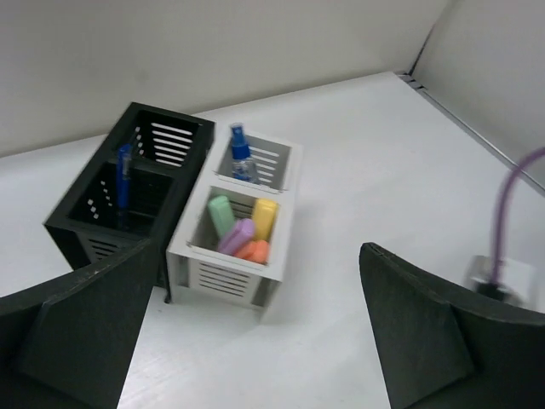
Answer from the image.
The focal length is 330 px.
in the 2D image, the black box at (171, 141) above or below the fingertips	Above.
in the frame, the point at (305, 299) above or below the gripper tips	Below.
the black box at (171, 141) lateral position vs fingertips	12.2 cm left.
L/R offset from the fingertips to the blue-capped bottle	2.5 cm left.
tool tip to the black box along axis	25.9 cm.
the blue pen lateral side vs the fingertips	Left.
